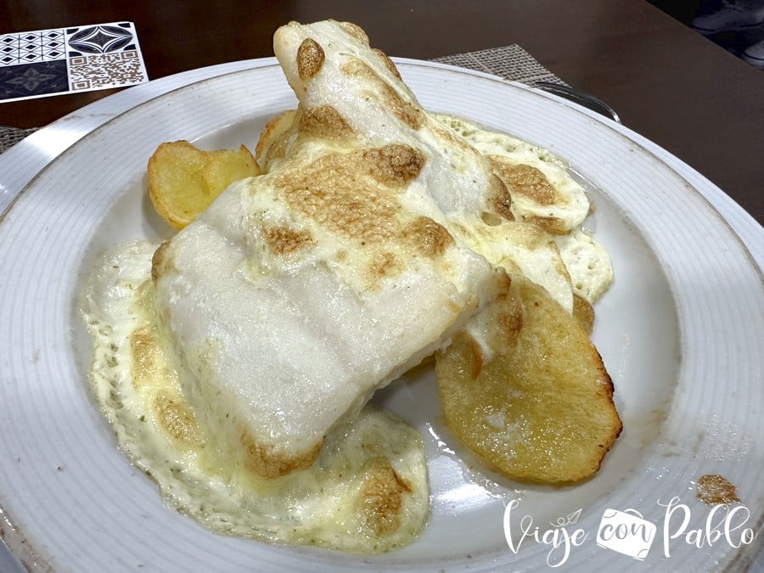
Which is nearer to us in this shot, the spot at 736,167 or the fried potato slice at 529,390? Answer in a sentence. I'd say the fried potato slice at 529,390.
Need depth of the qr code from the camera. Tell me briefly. About 42cm.
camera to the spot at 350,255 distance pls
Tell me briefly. Roughly 25cm.
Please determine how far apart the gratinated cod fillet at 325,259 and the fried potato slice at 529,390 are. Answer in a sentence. I'd say 8cm.
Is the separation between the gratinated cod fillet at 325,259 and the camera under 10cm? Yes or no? no
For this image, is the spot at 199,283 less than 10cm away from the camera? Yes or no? no
